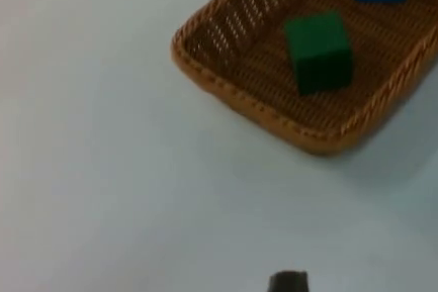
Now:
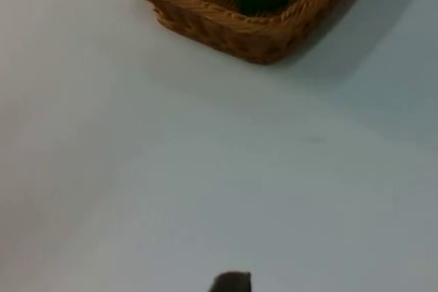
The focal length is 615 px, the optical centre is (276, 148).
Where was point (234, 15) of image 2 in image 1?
[290, 125]
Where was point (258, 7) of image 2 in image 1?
[318, 87]
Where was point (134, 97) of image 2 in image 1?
[185, 192]
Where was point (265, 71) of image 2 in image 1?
[322, 166]
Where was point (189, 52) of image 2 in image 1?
[244, 136]
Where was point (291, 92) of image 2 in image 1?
[349, 196]
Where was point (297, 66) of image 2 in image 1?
[357, 162]
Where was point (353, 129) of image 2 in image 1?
[413, 252]
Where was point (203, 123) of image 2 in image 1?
[255, 231]
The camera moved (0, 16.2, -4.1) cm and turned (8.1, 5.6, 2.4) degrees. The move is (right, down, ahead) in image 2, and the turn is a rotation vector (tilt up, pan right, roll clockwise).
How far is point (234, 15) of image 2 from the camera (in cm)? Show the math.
In image 1: (290, 125)
Lens distortion: small
With the camera's turn undone = (290, 125) rotated by (-8.1, -5.6, -2.4) degrees = (230, 213)
Shift in y = 213 - 15 = 198 px
Pixels from centre = 213 - 148 = 65 px
Depth = (focal length · move down - pixels from centre · move ahead) / shift = (615 · 16.2 - 65 · (-4.1)) / 198 = (9963 - (-266.5)) / 198 = 10229.5 / 198 = 51.7 cm
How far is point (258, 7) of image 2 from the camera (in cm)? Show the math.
In image 1: (318, 87)
Lens distortion: small
With the camera's turn undone = (318, 87) rotated by (-8.1, -5.6, -2.4) degrees = (257, 174)
Shift in y = 174 - 7 = 167 px
Pixels from centre = 174 - 148 = 26 px
Depth = (focal length · move down - pixels from centre · move ahead) / shift = (615 · 16.2 - 26 · (-4.1)) / 167 = (9963 - (-106.6)) / 167 = 10069.6 / 167 = 60.3 cm
